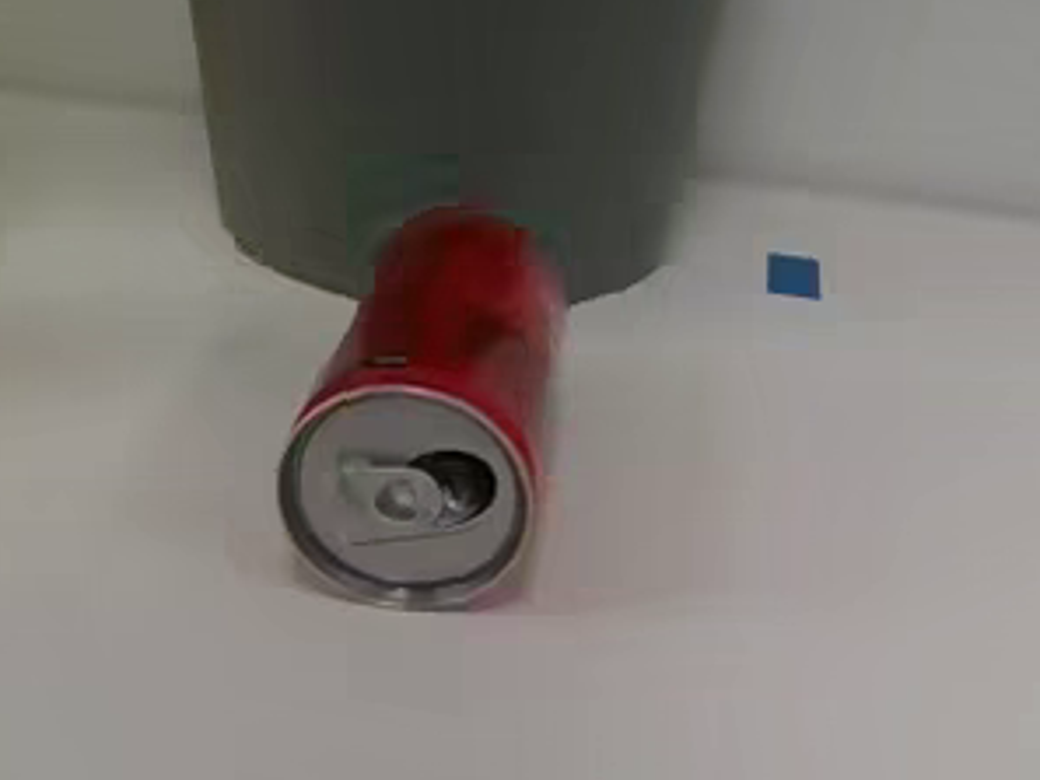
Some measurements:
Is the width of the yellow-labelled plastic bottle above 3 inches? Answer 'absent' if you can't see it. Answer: absent
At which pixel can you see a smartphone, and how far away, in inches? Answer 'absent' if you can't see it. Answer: absent
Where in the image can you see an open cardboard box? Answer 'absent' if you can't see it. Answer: absent
